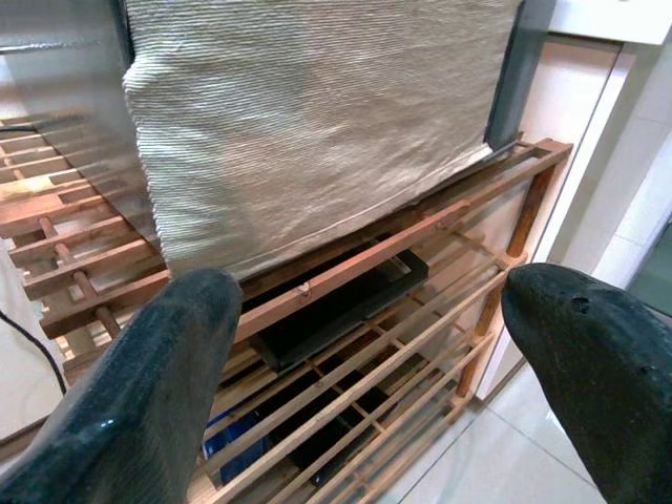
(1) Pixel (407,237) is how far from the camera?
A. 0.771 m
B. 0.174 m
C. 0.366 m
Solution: C
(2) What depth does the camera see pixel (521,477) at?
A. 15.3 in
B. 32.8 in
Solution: B
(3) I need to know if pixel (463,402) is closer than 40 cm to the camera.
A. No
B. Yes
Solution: A
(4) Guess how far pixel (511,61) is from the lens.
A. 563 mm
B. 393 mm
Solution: B
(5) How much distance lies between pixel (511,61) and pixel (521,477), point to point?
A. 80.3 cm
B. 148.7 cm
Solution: A
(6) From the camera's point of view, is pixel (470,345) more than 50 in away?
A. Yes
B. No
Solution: B
